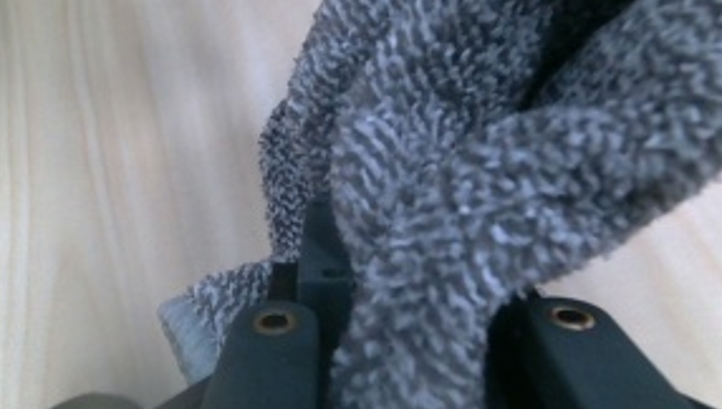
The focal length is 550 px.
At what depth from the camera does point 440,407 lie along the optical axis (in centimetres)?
6.7

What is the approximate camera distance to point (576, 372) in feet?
0.208

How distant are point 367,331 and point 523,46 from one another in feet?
0.158

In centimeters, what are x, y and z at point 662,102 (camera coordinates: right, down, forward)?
(3.6, -1.2, 6.7)

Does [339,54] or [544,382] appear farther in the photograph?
[339,54]

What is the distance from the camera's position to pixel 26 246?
17.2 cm

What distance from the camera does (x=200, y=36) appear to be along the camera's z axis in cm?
23.0

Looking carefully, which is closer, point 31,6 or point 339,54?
point 339,54

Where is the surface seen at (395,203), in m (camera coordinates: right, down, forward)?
(0.005, 0.000, 0.082)

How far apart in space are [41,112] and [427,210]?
0.182m

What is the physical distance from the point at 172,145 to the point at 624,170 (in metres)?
0.167

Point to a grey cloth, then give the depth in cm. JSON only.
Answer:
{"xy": [511, 127], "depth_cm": 7.5}

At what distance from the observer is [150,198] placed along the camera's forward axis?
0.615ft

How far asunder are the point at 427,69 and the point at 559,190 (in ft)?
0.093

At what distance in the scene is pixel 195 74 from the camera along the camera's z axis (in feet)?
0.720

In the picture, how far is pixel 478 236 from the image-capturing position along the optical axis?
0.071 meters

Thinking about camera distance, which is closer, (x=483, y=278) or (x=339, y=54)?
(x=483, y=278)

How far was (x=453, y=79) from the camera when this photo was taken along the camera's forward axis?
85 mm
